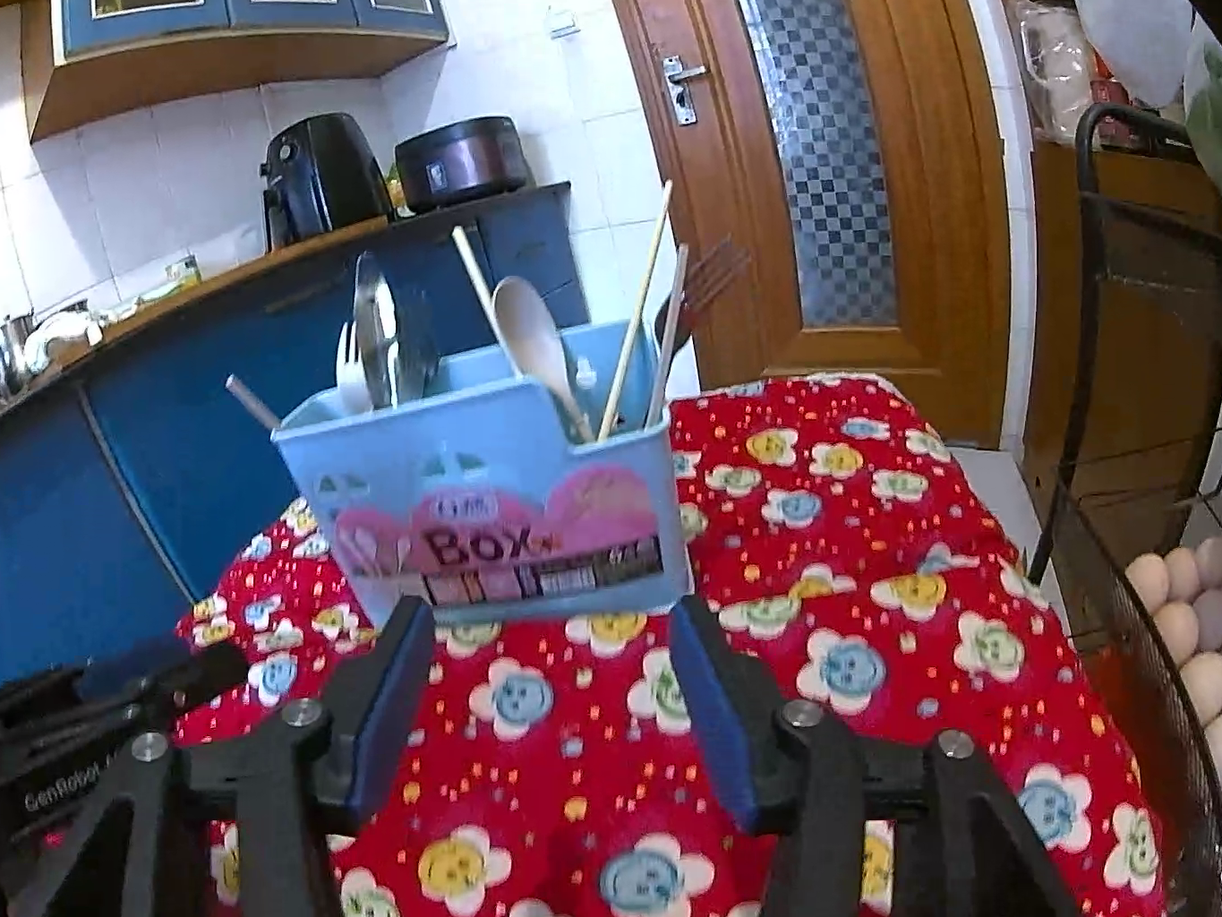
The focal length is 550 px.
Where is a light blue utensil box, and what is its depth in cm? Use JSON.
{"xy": [465, 498], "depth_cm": 24.4}
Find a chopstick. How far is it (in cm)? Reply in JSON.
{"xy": [251, 406], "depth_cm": 24.1}
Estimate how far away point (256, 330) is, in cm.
67.6
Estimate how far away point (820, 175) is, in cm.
104.1
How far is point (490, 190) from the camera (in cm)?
117.9
